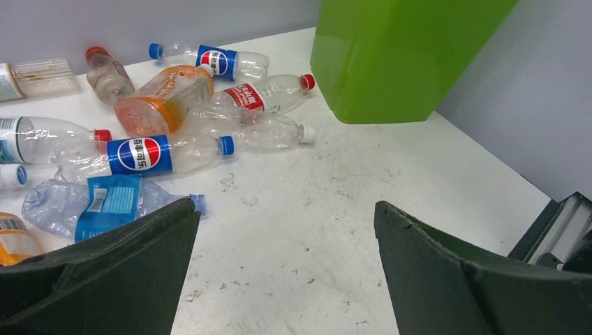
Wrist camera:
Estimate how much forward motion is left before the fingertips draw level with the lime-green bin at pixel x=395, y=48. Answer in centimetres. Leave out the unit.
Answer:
37.8
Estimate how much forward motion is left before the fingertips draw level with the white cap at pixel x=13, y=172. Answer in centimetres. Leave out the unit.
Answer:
14.7
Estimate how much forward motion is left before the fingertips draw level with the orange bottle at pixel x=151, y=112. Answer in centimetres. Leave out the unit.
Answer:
25.6
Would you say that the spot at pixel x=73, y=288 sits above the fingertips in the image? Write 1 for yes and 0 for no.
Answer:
0
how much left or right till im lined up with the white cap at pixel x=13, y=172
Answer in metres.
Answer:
left by 0.344
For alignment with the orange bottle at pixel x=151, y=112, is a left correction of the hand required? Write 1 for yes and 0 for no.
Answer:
1
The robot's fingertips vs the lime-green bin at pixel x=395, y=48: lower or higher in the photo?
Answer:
lower
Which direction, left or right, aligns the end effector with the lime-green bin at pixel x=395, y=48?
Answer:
right
